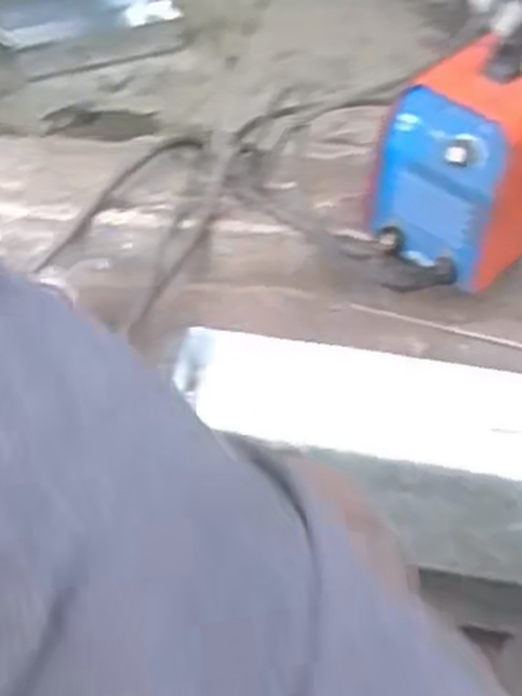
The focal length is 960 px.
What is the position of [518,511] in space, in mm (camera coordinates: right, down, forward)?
(224, 142, 836)

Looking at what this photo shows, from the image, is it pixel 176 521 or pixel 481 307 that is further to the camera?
pixel 481 307

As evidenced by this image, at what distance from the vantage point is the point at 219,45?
2.070 m

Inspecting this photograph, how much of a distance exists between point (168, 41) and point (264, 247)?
113.8 cm

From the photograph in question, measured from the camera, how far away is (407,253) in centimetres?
102.1

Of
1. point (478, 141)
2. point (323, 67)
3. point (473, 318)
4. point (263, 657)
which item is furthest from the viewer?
point (323, 67)

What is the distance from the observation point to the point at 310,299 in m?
1.123

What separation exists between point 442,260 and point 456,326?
0.446 ft

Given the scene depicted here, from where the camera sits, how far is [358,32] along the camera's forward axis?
213.7cm

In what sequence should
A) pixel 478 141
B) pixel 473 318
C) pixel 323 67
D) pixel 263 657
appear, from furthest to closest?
pixel 323 67 > pixel 473 318 > pixel 478 141 > pixel 263 657

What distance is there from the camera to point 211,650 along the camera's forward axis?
189 millimetres

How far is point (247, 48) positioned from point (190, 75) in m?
0.135

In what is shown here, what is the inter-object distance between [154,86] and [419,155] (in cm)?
122.2

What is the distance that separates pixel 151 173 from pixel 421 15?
5.017 feet

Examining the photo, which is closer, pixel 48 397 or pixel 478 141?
pixel 48 397

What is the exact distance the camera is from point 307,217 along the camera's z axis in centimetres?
109.3

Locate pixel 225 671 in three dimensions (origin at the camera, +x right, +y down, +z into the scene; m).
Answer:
(-0.007, 0.063, 0.189)

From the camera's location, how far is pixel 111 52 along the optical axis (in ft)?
6.754

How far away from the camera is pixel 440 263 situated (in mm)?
1000

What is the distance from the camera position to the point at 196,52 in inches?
81.61

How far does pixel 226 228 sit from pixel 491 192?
29.8 cm

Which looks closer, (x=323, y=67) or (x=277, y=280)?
(x=277, y=280)

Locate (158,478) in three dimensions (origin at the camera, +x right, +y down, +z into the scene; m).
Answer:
(-0.021, 0.026, 0.196)
